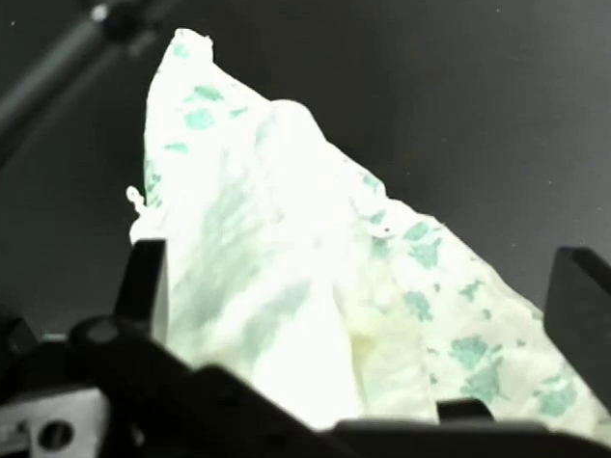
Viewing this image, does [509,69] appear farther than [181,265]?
Yes

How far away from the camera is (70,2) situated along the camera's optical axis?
314 mm

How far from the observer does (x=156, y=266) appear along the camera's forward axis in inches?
5.46

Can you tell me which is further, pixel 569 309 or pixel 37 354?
pixel 569 309

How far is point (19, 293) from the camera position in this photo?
1.331 ft

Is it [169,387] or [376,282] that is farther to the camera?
[376,282]

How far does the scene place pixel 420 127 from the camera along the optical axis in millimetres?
317

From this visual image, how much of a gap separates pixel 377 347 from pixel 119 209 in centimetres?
20.0

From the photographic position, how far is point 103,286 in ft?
1.287

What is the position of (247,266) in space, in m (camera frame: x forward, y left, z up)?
(0.217, 0.018, -0.011)

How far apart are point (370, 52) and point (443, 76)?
32mm

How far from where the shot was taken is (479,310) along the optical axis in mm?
279

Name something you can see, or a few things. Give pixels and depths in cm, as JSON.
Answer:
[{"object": "white cloth", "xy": [283, 260], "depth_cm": 21.3}]

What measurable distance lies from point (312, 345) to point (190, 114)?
5.69 inches

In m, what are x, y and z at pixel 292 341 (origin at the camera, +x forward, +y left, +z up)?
(0.196, 0.004, -0.031)

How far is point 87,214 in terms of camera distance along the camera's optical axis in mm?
370

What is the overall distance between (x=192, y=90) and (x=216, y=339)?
0.142m

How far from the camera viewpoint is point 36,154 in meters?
0.357
